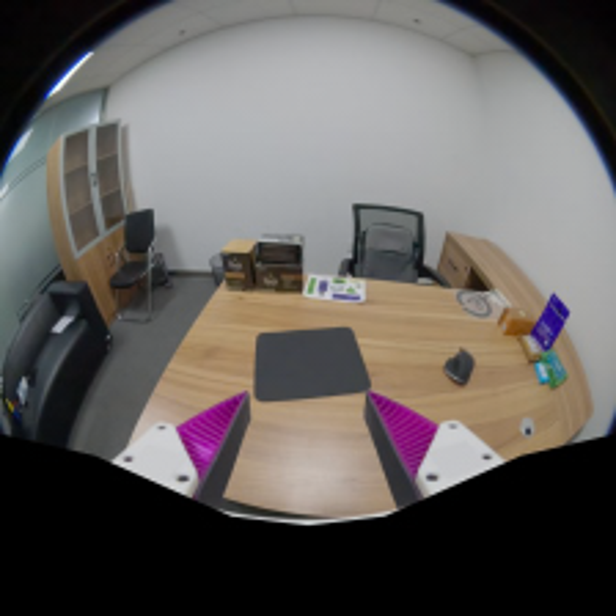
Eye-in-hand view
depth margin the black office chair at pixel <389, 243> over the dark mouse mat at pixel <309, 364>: 591 millimetres
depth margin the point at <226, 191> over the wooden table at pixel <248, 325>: 1090 millimetres
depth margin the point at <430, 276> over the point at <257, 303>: 487 millimetres
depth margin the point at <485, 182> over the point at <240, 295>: 598 millimetres
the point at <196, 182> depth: 1704 millimetres
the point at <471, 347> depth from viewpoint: 585 millimetres
